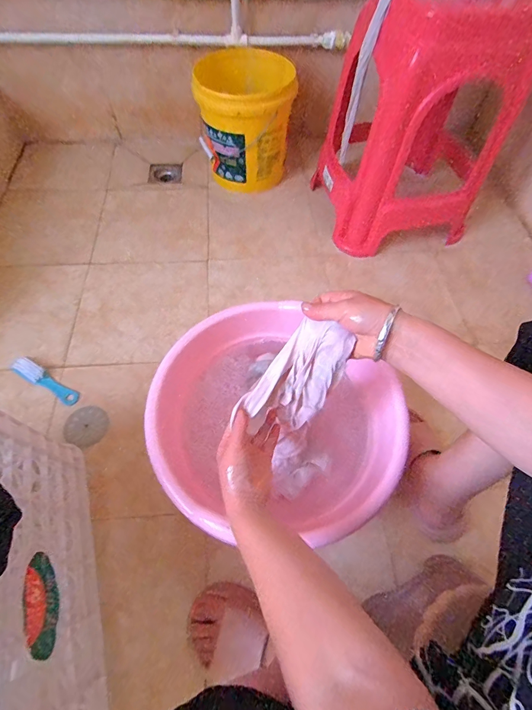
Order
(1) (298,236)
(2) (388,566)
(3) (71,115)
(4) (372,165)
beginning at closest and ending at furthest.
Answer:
(2) (388,566) < (4) (372,165) < (1) (298,236) < (3) (71,115)

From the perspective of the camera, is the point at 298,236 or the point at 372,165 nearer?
the point at 372,165

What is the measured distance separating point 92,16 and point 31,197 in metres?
0.512

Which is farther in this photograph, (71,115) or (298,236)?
(71,115)

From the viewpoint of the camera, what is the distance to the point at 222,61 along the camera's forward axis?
994mm

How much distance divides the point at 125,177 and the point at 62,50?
35.6 cm

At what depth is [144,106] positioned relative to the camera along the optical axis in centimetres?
112.7

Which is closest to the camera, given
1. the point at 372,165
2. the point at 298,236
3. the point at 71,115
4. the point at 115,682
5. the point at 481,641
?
the point at 481,641

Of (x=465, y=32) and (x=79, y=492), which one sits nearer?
(x=79, y=492)

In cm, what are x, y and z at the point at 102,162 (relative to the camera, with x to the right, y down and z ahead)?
(-53.7, -63.5, 113.6)

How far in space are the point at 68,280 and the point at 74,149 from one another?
0.617 meters

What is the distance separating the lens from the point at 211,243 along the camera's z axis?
97.3 cm

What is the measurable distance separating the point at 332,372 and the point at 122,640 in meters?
0.502

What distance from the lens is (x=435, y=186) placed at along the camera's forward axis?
107.1 centimetres

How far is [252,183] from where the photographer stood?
1.034 meters

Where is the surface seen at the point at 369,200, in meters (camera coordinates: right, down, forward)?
(0.277, -0.414, 0.926)

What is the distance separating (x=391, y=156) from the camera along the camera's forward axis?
2.846 feet

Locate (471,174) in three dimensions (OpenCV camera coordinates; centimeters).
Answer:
(59.1, -51.8, 99.1)

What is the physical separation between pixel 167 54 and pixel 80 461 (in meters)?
1.131

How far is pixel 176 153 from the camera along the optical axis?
48.89 inches

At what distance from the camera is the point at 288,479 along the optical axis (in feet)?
1.839

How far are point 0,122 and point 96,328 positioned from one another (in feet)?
2.474

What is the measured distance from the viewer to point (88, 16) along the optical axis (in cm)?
93.5
